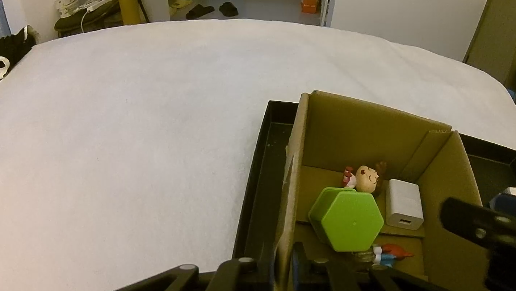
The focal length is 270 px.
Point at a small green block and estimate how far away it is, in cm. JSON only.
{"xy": [345, 219], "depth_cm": 18.4}
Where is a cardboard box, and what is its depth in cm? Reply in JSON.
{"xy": [338, 132], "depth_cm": 22.9}
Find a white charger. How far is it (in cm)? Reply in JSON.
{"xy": [404, 213], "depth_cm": 22.3}
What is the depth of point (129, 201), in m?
0.246
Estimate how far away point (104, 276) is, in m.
0.198
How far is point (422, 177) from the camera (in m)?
0.250
